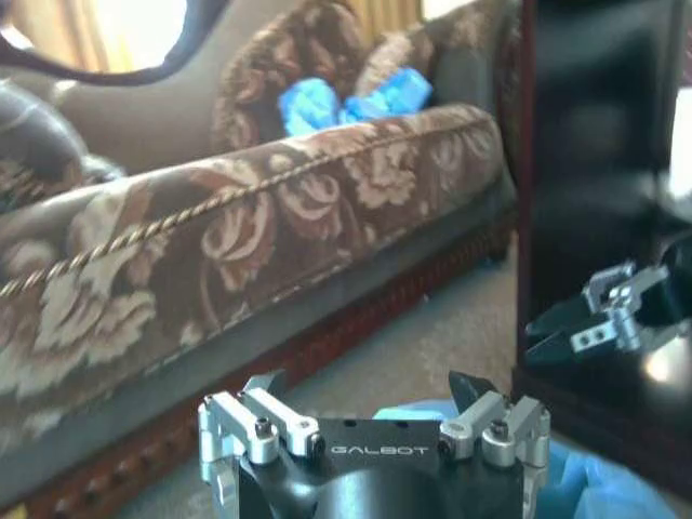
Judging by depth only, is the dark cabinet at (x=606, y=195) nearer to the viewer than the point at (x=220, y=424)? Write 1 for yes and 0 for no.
0
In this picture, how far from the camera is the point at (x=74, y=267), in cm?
47.2 cm.
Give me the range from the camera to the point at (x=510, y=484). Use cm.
11.2 cm.
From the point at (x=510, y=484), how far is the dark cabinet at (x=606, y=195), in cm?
98.0 cm.
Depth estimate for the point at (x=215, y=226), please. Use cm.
58.1 cm.
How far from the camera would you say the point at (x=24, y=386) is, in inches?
17.3 in.
